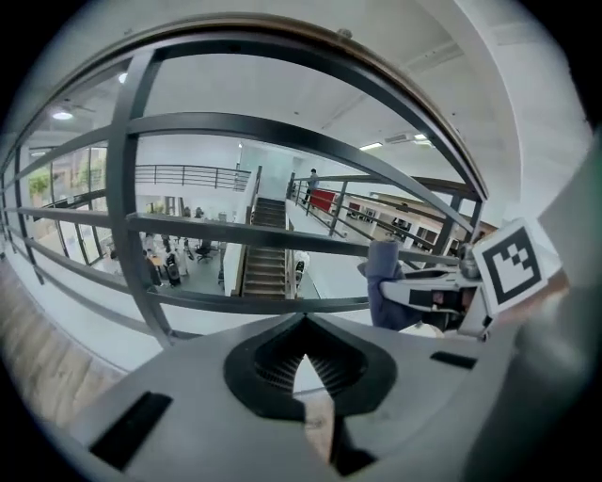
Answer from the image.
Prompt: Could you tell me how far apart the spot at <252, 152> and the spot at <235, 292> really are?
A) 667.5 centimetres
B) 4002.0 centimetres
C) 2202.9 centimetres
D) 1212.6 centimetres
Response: A

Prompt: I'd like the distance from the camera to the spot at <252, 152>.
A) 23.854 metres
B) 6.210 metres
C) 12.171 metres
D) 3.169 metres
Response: B

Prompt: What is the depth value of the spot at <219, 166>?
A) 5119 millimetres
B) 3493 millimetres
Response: A

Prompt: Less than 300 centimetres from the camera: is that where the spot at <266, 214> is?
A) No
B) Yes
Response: A

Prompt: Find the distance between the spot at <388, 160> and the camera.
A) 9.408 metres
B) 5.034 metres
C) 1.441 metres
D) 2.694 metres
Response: B

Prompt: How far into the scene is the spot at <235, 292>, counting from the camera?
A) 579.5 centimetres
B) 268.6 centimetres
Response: B

